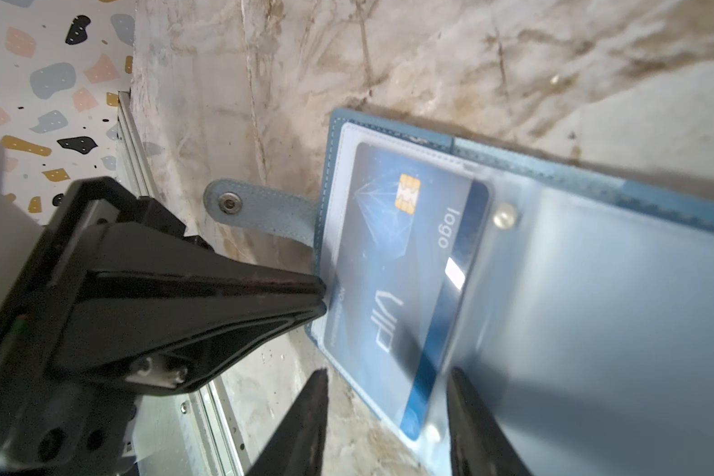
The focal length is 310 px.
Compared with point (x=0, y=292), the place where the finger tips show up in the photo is lower.
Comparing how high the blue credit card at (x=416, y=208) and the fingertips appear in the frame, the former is higher.
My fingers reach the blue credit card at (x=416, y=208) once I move 1.1 cm to the right, 4.4 cm up and 2.6 cm forward.
